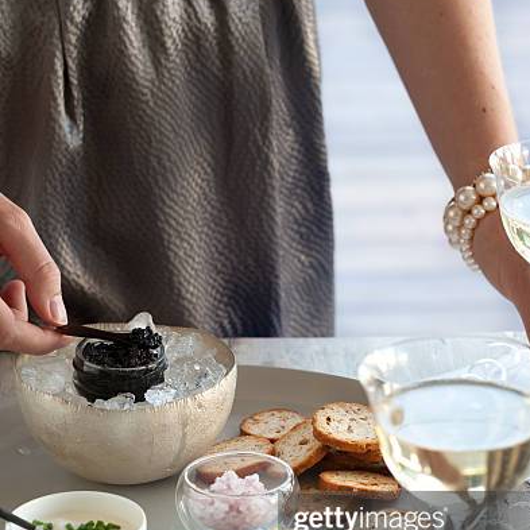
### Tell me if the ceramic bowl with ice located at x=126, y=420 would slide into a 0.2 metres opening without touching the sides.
yes

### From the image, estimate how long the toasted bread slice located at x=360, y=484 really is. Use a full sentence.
In the real world, the longest dimension of the toasted bread slice located at x=360, y=484 is about 0.05 metres.

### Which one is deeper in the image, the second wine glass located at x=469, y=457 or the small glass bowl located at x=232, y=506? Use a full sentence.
Measured from the camera, the farther of the small glass bowl located at x=232, y=506 and the second wine glass located at x=469, y=457 is the small glass bowl.

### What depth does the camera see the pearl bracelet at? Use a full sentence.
The estimated depth of the pearl bracelet from the camera is 1.38 metres.

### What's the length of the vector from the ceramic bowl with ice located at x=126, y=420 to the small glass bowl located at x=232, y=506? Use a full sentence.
The ceramic bowl with ice located at x=126, y=420 and the small glass bowl located at x=232, y=506 are 0.10 metres apart.

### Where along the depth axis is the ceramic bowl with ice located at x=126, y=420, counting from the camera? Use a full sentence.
The distance from the camera to the ceramic bowl with ice located at x=126, y=420 is 1.22 metres.

